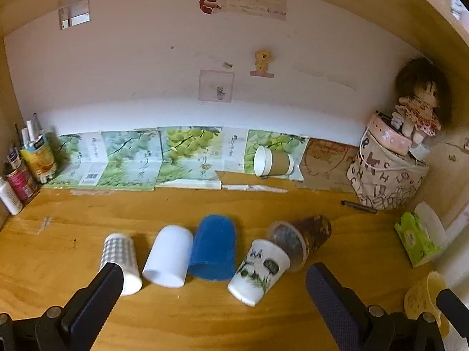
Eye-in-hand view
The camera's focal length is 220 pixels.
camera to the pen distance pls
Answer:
47.0 cm
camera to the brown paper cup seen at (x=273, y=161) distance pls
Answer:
50.2 cm
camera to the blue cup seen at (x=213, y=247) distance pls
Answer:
32.8 cm
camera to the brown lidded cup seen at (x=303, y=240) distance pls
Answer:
31.7 cm
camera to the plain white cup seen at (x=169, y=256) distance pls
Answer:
31.7 cm
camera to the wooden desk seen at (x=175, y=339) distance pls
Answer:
27.7 cm
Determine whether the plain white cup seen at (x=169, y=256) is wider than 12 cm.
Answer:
no
